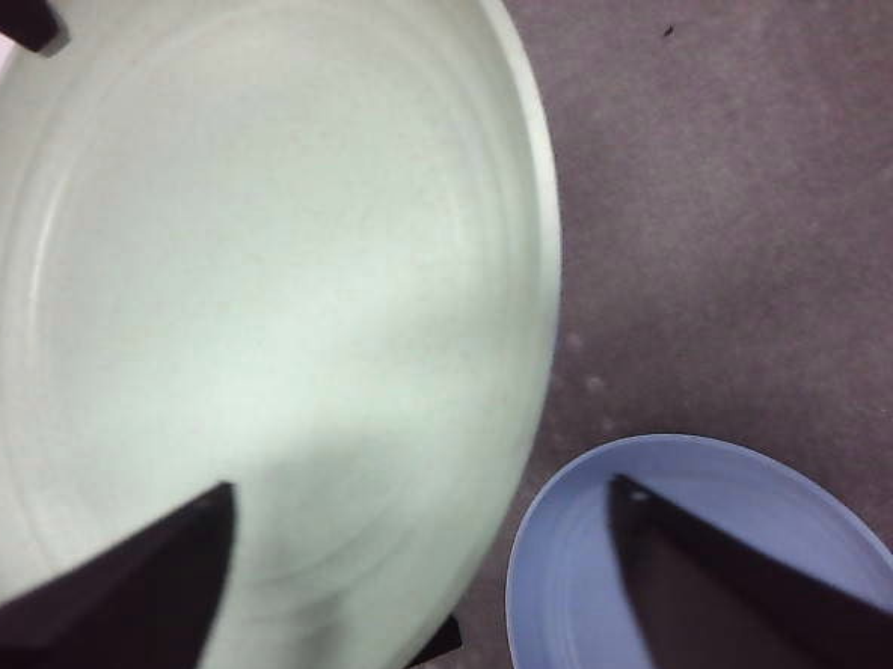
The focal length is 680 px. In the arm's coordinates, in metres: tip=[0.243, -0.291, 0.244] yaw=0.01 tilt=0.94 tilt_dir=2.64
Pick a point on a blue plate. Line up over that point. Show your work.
Blue plate: at (583, 666)
Spot straight below the gripper: (432, 499)
Offset right in the image ≈ -0.128 m (measured parallel to the ground, though from here the point appears right of the landing spot)
Offset up in the image ≈ -0.122 m
Image right, in the arm's axes = (cos(yaw), sin(yaw)) = (cos(0.01), sin(0.01)) = (1.000, 0.010)
Image up, in the arm's axes = (-sin(yaw), cos(yaw)) = (-0.010, 1.000)
Move = offset right × image right + offset up × image up = -0.128 × (1.000, 0.010) + (-0.122) × (-0.010, 1.000) = (-0.127, -0.123) m
Target = tip + move = (0.243, -0.291) + (-0.127, -0.123) = (0.116, -0.414) m
Length of the move = √((-0.127)² + (-0.123)²) = 0.177 m
Lined up already (within 0.02 m)? 0.177 ≥ 0.02, so no
